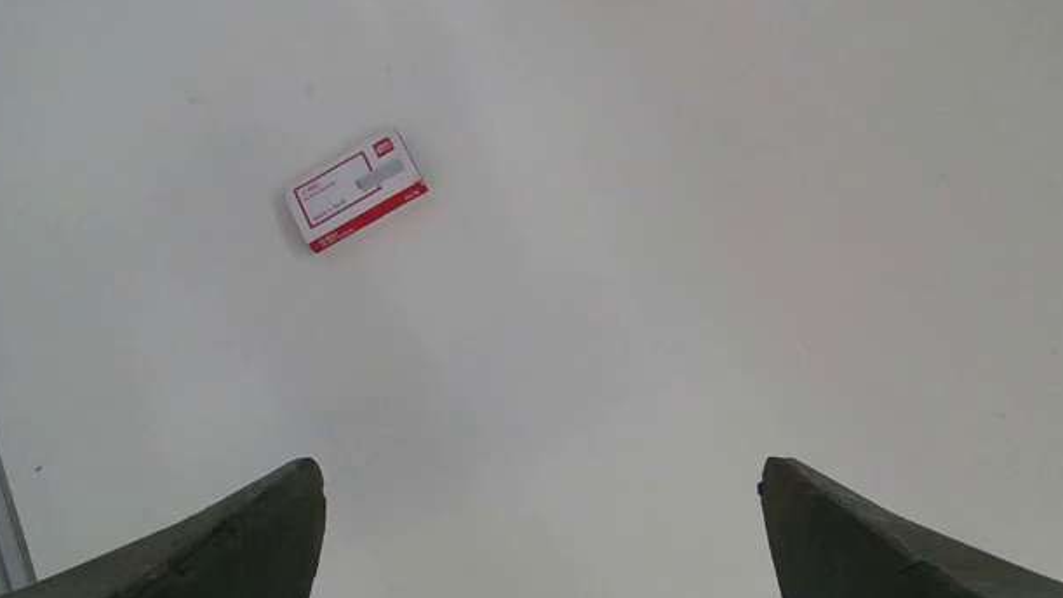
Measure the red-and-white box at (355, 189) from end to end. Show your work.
True span: about 6.7 cm
Edges: (298, 222), (410, 158)
Apparent span = sqrt((410 - 298)^2 + (222 - 158)^2) = 129 px
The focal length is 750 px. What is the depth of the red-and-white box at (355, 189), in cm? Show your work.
Distance from the camera = focal length * true span / apparent span = 750 * 6.7 / 129 = 39.0 cm
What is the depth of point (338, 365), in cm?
38.1
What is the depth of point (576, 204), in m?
0.378
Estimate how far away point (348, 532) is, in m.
0.362
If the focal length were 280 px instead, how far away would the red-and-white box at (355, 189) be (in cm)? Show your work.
Distance from the camera = focal length * true span / apparent span = 280 * 6.7 / 129 = 14.5 cm
